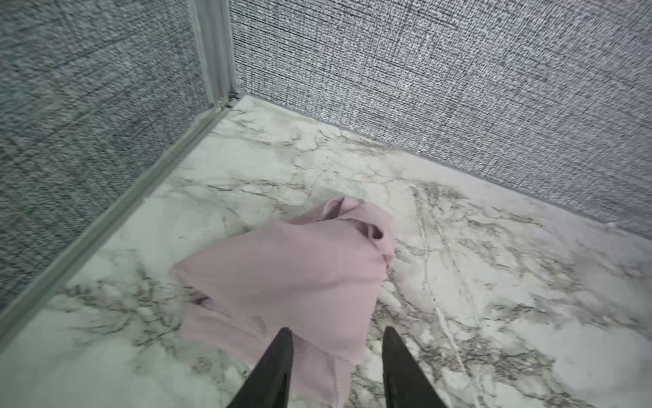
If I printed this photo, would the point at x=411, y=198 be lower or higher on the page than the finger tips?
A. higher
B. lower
A
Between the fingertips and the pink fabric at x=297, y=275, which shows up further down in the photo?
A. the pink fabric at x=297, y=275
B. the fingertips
B
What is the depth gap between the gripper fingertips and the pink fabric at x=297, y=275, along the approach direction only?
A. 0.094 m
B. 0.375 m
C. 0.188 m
A
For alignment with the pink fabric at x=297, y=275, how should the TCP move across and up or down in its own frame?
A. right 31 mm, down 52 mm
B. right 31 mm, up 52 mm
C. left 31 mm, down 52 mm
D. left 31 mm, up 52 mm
C
